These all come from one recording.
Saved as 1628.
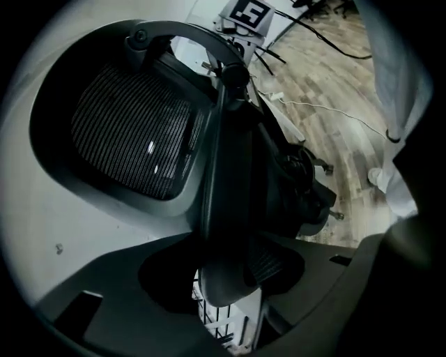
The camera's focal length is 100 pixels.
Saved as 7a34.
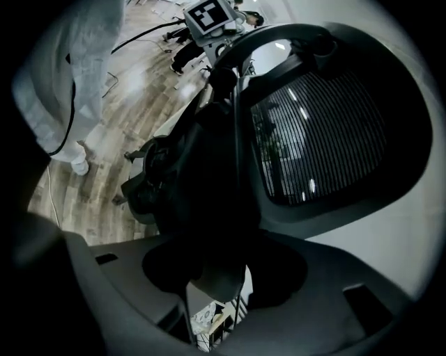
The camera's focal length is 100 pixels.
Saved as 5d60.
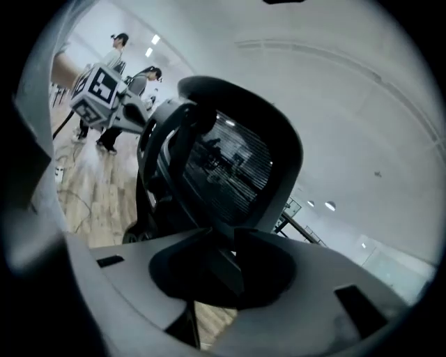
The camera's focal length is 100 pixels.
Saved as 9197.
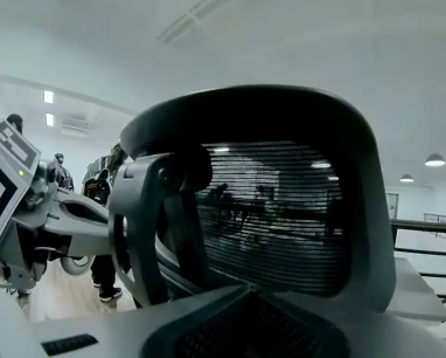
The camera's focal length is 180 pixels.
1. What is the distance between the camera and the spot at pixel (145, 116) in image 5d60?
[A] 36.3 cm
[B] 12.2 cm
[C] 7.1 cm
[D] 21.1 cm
[D]
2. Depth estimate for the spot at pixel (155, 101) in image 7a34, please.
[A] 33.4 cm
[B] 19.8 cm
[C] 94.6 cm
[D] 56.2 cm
[C]
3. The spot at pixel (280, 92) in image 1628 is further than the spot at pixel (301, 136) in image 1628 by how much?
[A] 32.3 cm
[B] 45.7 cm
[A]
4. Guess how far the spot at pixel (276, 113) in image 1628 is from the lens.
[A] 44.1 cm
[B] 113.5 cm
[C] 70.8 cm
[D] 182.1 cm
[C]
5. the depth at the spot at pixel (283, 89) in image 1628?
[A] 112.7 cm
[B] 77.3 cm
[A]
